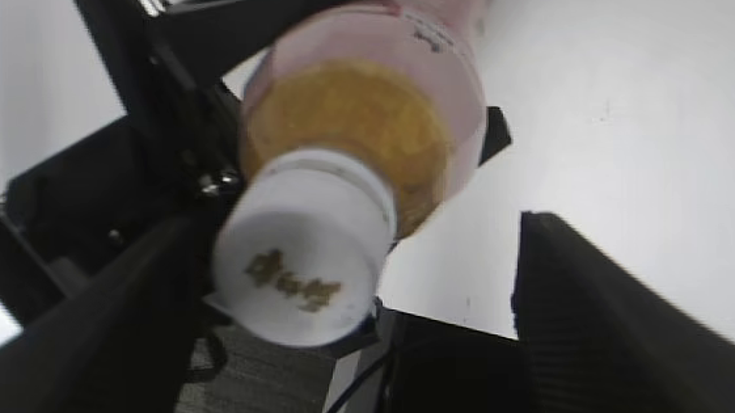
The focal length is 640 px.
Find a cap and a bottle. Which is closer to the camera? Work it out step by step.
Cap: pixel (301, 247), depth ≈ 11.9 cm
Bottle: pixel (366, 108), depth ≈ 14.9 cm
Compare the depths: 11.9 < 14.9
Closer to the camera: cap
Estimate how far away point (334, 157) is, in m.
0.134
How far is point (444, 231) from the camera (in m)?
0.367
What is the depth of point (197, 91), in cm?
20.3
